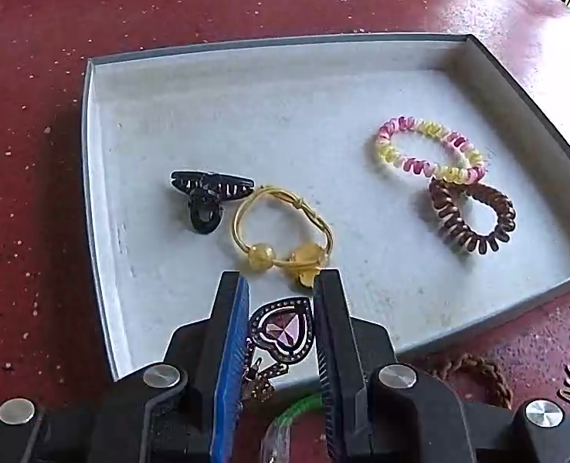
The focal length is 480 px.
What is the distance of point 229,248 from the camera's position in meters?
0.24

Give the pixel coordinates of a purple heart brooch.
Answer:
(281, 330)

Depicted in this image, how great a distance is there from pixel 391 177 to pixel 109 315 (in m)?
0.18

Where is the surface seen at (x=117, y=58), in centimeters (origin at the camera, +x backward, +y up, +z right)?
(-26.2, 10.3, -10.3)

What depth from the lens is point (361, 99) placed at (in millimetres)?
315

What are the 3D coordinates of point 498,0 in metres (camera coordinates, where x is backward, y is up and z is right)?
(-0.461, 0.258, 0.249)

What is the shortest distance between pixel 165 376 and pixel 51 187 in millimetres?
204

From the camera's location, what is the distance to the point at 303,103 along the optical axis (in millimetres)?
304

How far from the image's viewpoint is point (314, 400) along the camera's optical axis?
19.0 cm

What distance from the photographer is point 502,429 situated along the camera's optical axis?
0.230 feet

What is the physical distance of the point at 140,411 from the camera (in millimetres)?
71

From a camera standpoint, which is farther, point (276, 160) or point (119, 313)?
point (276, 160)

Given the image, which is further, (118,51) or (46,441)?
(118,51)

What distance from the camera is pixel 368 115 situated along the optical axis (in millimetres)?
306

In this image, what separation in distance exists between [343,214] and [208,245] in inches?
2.93

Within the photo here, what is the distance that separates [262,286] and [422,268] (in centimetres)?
8.5

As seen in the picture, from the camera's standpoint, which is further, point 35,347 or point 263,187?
point 263,187

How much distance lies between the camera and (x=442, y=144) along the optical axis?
30.0 cm
